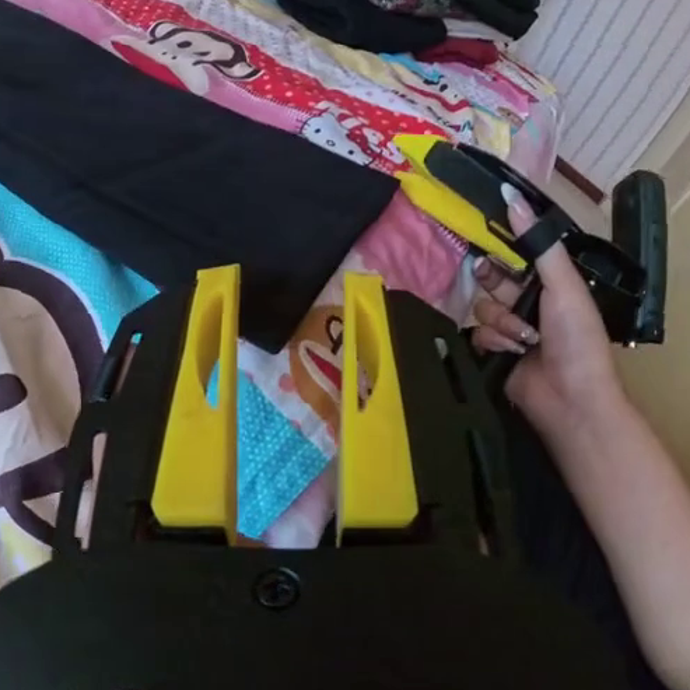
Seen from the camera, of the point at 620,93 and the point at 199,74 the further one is the point at 620,93.
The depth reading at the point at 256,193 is 0.315 meters.
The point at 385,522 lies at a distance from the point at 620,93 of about 2.957 meters.
